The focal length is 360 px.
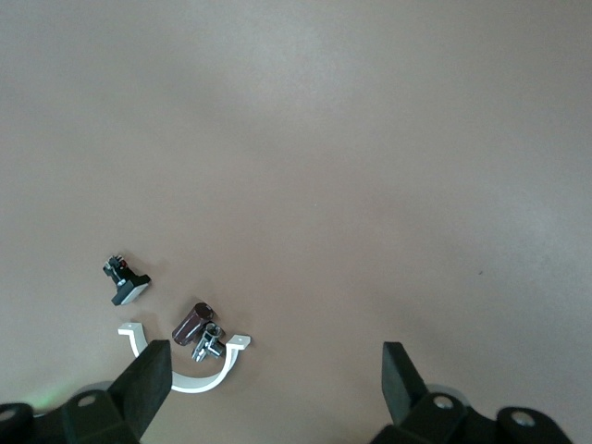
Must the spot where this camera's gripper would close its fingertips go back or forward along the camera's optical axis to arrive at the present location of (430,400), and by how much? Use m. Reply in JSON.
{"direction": "back", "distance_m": 0.058}

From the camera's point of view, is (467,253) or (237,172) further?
(237,172)

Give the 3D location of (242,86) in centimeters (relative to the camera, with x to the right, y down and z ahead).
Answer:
(-6.6, -16.3, 41.7)

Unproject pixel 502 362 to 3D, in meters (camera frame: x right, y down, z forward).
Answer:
(0.243, 0.163, 0.424)

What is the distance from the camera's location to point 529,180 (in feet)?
1.224

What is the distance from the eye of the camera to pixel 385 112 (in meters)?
0.390

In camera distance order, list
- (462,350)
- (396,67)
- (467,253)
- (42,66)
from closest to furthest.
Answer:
1. (396,67)
2. (467,253)
3. (462,350)
4. (42,66)

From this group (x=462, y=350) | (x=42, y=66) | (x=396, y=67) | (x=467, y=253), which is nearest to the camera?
(x=396, y=67)

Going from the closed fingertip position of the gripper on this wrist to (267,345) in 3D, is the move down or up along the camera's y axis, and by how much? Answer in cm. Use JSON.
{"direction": "down", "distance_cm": 10.2}

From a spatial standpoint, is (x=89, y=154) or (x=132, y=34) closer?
(x=132, y=34)

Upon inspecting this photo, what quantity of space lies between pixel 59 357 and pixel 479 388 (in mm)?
637

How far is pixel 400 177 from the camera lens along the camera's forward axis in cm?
40.2

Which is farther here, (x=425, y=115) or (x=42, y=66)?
(x=42, y=66)

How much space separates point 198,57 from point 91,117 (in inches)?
6.81

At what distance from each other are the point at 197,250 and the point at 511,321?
1.300 ft

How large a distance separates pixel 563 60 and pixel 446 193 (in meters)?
0.163

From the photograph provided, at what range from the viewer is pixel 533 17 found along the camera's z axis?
34.1cm

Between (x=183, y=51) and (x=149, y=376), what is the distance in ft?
1.324

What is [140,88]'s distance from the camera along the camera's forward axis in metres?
0.446

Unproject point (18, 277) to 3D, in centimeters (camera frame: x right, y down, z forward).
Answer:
(-44.9, 8.3, 56.8)

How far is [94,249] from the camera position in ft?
1.709

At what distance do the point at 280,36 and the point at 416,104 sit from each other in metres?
0.167

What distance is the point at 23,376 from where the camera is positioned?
618 mm

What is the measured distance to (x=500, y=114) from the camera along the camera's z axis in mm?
365

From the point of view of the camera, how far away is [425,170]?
0.394 m

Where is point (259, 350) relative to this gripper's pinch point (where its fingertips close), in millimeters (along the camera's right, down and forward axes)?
(-44, 110, 333)

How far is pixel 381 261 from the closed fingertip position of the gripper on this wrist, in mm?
287
